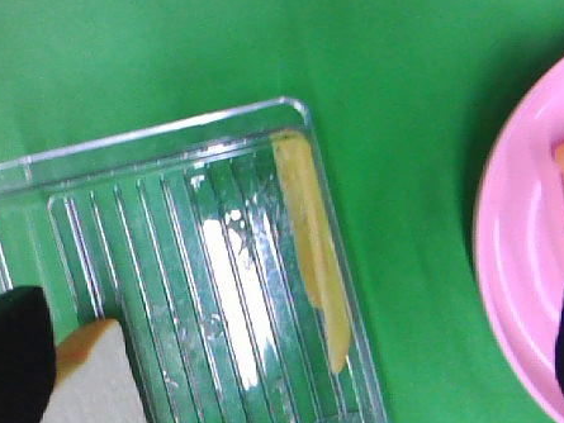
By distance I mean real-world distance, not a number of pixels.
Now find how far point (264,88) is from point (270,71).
0.3 inches

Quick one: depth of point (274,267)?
11.6 inches

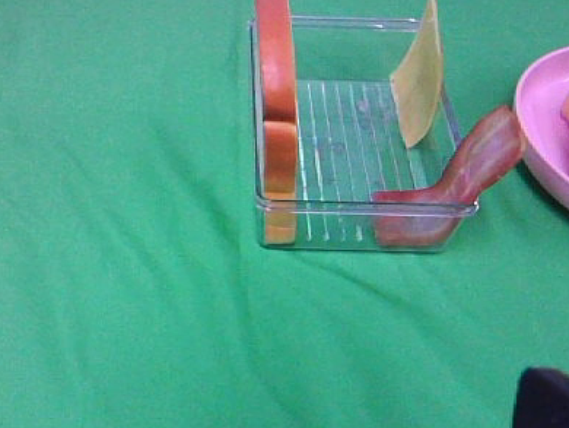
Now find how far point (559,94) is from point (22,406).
17.8 inches

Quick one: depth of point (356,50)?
23.5 inches

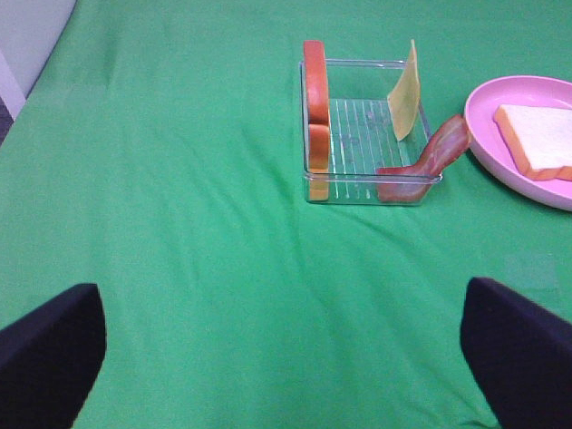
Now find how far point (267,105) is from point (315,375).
13.0 inches

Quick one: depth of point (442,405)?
13.6 inches

